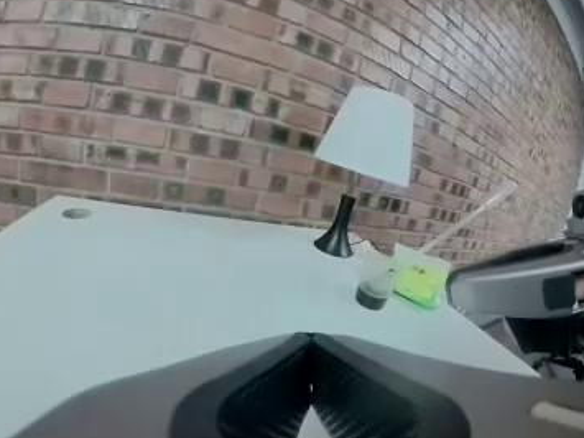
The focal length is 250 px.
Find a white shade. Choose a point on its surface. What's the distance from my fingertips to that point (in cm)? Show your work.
Where the fingertips would meet: at (324, 325), depth ≈ 11.0 cm
White shade: at (367, 140), depth ≈ 44.5 cm
Forward = object depth - fingertip depth = 44.5 - 11.0 = 33.5 cm
Right of the fingertips ≈ 10.3 cm
Down from the fingertips ≈ -18.5 cm
Straight-line distance = √(forward² + right² + down²) = √(33.5² + 10.3² + (-18.5)²) = 39.6 cm
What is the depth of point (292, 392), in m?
0.088
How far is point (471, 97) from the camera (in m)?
0.828
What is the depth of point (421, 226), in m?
0.923
